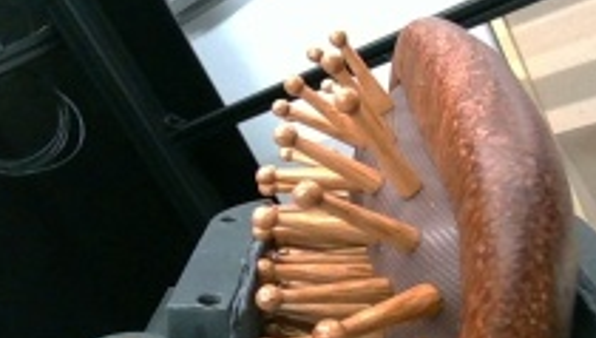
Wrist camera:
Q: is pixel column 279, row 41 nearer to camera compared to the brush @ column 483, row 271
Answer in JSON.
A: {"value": false}
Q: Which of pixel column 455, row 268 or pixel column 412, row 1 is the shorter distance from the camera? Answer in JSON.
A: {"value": "pixel column 455, row 268"}
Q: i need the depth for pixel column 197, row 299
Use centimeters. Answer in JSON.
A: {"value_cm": 8}
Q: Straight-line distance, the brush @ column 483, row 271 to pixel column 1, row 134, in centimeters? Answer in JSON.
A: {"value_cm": 144}
